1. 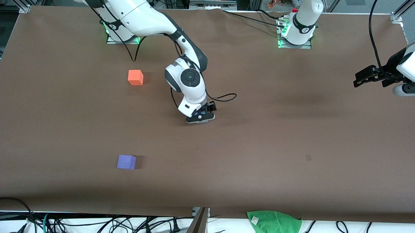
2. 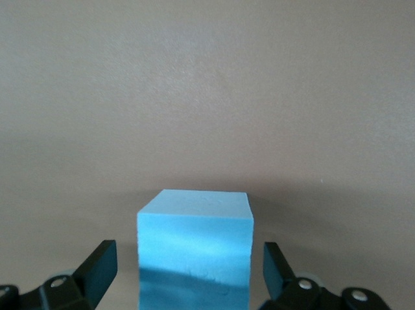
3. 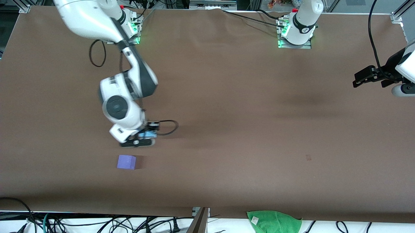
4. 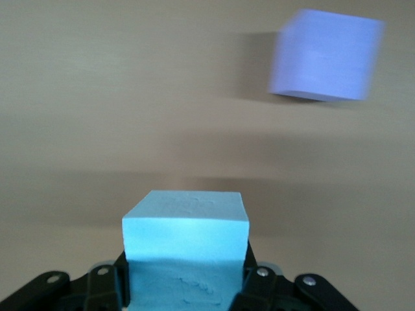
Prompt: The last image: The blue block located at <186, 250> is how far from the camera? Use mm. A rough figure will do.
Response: 126 millimeters

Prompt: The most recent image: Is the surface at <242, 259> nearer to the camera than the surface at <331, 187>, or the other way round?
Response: the surface at <242, 259>

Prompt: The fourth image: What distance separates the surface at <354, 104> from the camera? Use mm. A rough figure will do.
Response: 263 millimeters

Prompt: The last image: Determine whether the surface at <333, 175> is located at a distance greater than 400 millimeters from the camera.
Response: no

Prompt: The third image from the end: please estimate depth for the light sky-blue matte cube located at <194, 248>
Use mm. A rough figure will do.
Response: 128 millimeters

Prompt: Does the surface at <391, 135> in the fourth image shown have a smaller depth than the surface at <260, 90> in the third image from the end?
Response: no

